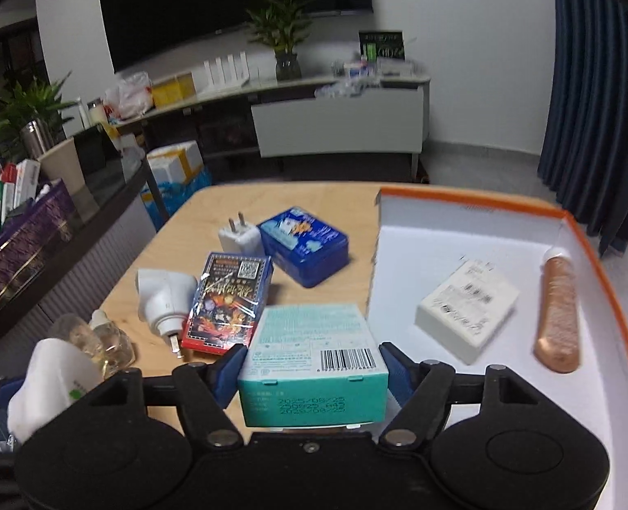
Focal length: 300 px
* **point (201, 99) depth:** 1127 mm.
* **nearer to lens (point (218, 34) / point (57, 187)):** Point (57, 187).
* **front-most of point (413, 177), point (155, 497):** Point (155, 497).
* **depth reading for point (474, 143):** 1384 mm.
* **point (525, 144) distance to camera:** 1291 mm.
